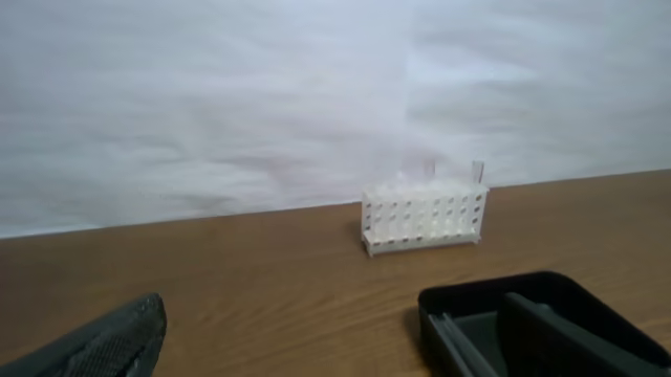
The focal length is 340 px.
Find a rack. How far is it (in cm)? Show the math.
Position in the image: (424, 218)
Opposite edges: (360, 230), (486, 200)
Size in the image = √((486 - 360)² + (230 - 200)²) = 130 px
Actual size ≈ 19.0 cm
Distance from the camera = focal length × actual size / size in the image = 340 × 19.0 / 130 = 49.7 cm
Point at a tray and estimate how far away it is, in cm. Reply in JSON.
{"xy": [493, 288], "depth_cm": 37.4}
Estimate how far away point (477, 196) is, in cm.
49.4
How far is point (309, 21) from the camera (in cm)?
54.0
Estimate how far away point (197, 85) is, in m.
0.542
